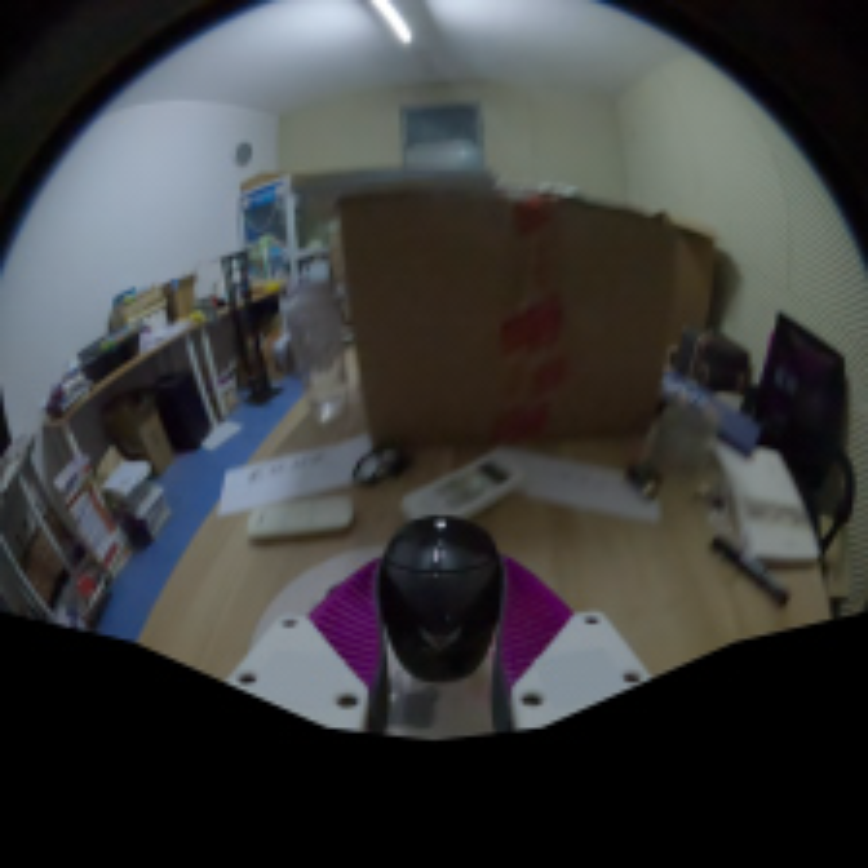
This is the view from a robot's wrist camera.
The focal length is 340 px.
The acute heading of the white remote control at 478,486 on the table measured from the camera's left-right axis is 32 degrees.
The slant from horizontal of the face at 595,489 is 1 degree.
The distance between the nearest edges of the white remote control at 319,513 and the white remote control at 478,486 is 0.06 m.
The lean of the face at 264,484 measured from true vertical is 90 degrees.
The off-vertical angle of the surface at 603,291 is 0 degrees.
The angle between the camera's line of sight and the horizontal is 33 degrees.
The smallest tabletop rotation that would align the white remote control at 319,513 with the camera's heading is 80 degrees.
